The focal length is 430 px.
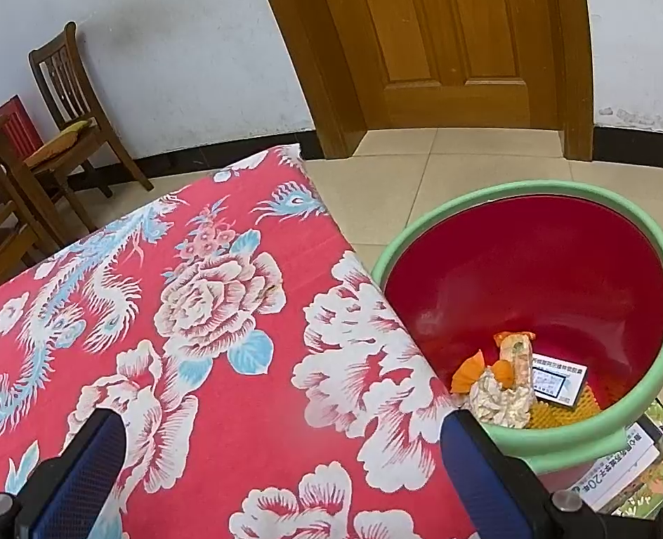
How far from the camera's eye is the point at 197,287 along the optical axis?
13.68 inches

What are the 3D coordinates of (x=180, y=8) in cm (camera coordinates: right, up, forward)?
(-53.2, 98.5, 132.7)

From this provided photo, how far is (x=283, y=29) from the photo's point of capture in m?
1.283

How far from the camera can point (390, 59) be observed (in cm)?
146.1

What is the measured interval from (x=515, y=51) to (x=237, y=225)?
1.336 metres

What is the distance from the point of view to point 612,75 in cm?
99.9

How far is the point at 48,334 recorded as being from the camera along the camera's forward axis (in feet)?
1.190

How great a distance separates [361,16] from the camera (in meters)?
1.373

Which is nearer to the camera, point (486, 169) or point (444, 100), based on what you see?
point (486, 169)

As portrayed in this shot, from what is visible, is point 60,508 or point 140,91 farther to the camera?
point 140,91

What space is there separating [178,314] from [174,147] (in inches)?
68.87

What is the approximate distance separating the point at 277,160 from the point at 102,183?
1.970 metres

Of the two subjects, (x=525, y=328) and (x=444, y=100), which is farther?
(x=444, y=100)

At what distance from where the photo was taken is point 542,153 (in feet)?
4.295

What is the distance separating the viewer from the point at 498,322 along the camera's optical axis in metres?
0.475

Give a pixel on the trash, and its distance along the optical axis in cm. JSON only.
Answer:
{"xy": [508, 379], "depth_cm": 44.3}

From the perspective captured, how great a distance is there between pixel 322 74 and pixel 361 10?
0.960 feet

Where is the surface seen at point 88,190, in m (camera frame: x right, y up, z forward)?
(-1.404, 0.483, 2.215)
